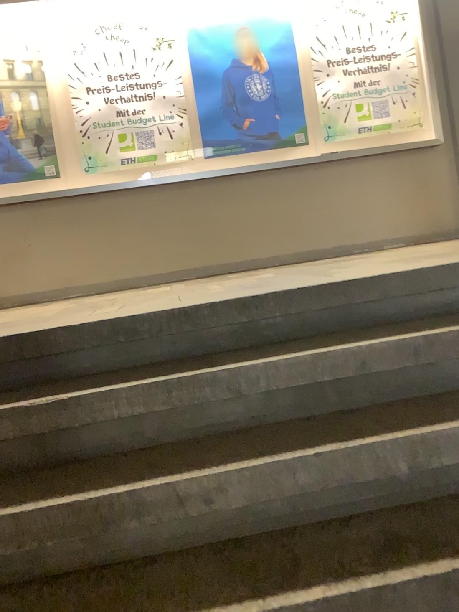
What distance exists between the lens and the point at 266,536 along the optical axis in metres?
1.47

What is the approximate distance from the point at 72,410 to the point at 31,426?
0.11 metres

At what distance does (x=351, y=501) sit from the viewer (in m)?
1.52

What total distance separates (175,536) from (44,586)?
0.28m

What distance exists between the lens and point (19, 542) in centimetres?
145

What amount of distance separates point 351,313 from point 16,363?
3.33 ft

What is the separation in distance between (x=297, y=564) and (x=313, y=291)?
95 cm

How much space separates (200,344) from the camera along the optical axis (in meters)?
2.04

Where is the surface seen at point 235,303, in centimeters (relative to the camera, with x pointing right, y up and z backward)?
(2, 1, -205)

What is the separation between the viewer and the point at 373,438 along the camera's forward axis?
1494mm

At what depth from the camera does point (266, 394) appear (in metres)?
1.77

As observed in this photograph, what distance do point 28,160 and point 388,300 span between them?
367 centimetres

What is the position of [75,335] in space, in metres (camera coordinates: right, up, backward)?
(-0.46, -0.09, -2.01)

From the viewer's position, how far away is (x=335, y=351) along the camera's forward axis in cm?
178

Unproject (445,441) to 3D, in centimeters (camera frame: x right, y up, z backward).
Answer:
(49, -31, -152)

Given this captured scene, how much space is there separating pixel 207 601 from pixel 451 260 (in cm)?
138

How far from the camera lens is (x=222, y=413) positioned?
5.81ft

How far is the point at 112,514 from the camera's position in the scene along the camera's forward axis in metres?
1.45
